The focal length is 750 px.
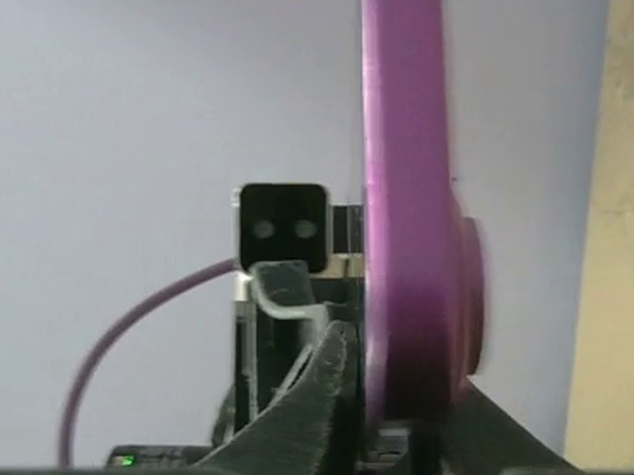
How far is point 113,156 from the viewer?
679mm

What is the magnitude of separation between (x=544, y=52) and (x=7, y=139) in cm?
48.8

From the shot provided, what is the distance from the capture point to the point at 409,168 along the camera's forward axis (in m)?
0.070

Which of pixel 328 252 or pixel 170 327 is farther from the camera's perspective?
pixel 170 327

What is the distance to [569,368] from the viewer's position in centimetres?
68.7

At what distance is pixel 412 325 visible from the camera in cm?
7.0

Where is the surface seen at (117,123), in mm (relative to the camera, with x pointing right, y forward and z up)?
(-174, 679, 99)

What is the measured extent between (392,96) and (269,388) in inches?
8.13

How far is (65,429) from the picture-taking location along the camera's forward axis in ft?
2.222

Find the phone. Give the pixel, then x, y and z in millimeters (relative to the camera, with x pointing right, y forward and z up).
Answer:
(402, 166), at (8, 70, 7)

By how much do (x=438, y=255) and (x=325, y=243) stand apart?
263 mm

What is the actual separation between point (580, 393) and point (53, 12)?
0.570 meters

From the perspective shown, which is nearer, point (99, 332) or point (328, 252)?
point (328, 252)

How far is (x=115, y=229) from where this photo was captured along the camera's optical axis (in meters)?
0.680

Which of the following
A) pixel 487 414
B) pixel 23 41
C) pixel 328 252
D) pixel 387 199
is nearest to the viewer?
pixel 387 199

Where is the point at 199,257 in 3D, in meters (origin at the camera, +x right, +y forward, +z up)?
(-0.104, 0.683, -0.018)

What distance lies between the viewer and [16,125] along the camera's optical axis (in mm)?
676

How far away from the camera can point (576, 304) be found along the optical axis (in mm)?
686
